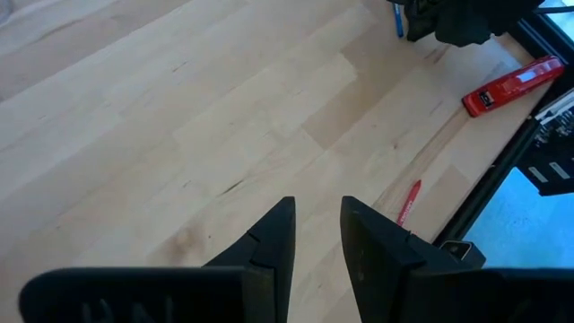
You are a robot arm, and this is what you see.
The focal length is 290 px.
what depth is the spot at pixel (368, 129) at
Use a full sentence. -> From where the picture was taken, the spot at pixel (368, 129) is about 41.1cm away.
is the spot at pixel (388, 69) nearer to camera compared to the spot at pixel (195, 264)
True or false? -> false
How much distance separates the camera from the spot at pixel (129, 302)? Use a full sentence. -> In this image, the depth of the spot at pixel (129, 302) is roughly 3.6cm.
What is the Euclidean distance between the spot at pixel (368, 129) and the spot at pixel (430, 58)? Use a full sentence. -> Measured in 3D, the distance from the spot at pixel (368, 129) to the spot at pixel (430, 58) is 18.2cm.
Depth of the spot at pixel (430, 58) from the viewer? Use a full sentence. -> The z-distance from the camera to the spot at pixel (430, 58) is 47.1cm.
